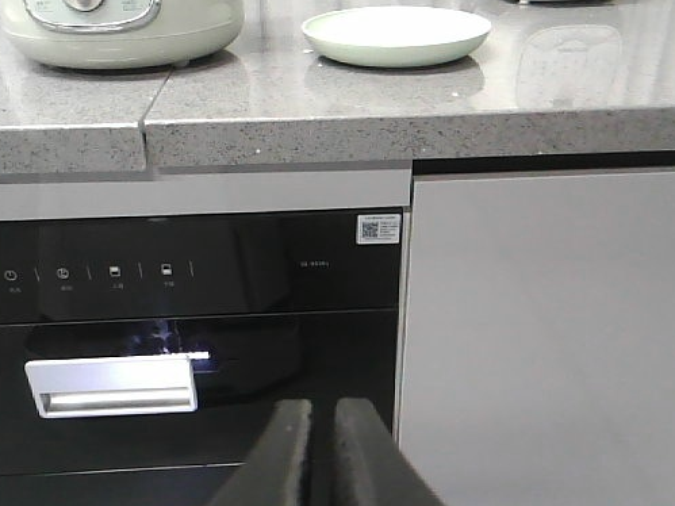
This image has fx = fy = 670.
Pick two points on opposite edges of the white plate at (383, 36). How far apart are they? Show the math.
Real size ≈ 17.5 cm
Endpoints: (306, 36), (486, 36)
Size in the image = 486 − 306 = 180 px
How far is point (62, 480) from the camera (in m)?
0.768
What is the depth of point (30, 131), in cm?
53.6
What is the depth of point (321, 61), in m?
0.693
